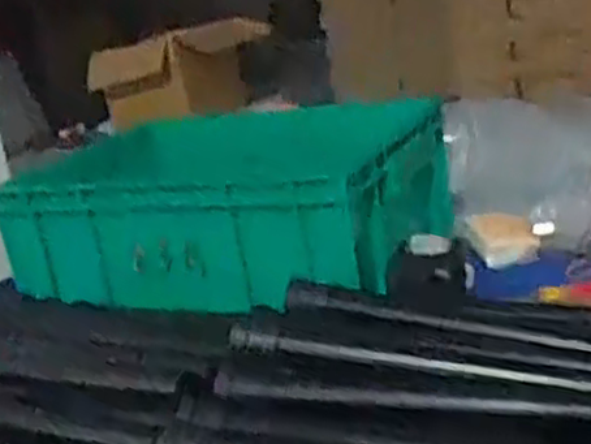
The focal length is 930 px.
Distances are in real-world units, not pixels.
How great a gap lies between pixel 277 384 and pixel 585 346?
22.1 cm

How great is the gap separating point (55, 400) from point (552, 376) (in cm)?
35.2

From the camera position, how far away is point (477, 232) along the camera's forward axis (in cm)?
92.8

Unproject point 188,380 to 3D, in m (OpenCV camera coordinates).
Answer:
(-0.076, 0.112, 0.655)

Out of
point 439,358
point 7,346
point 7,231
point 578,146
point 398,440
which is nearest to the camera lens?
point 398,440

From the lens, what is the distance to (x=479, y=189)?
1044 millimetres

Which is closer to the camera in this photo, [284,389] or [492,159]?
[284,389]

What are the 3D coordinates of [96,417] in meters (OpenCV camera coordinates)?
(-0.139, 0.137, 0.651)

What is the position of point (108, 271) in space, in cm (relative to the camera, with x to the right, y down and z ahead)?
(-18.7, 5.0, 93.3)

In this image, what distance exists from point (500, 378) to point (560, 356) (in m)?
0.064

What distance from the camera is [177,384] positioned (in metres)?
0.651

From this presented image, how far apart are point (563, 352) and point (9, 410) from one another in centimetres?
39.9

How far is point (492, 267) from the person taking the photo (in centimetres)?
89.5

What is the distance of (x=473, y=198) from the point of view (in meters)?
1.045

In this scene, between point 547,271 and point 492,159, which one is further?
point 492,159

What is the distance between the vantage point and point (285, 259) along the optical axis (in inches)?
33.18

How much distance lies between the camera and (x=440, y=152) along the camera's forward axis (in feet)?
3.384

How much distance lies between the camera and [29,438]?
652mm

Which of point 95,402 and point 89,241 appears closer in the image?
point 95,402

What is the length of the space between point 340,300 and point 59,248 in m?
0.367

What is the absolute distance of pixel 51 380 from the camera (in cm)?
69.7

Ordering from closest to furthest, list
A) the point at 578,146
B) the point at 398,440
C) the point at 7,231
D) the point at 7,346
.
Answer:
the point at 398,440, the point at 7,346, the point at 7,231, the point at 578,146

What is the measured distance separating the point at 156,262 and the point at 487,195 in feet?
1.263
